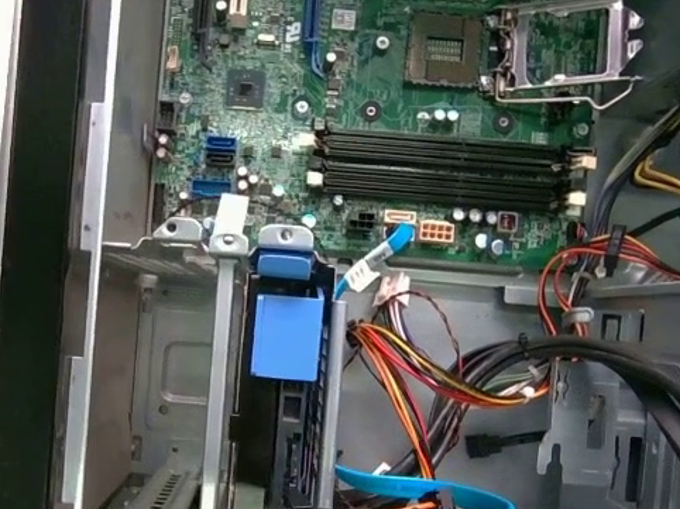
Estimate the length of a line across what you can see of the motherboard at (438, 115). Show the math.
Physical size ≈ 24.5 cm
Edges: (160, 104), (591, 122)
Size in the image = √((591 − 160)² + (122 − 104)²) = 431 px
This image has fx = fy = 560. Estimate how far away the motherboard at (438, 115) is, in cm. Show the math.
Depth = focal length × physical size / size in the image = 560 × 24.5 / 431 = 31.8 cm
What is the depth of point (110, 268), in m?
0.27
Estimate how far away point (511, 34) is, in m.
0.31
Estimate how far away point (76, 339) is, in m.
0.17
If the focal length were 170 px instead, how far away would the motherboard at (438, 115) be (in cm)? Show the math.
Depth = focal length × physical size / size in the image = 170 × 24.5 / 431 = 9.7 cm
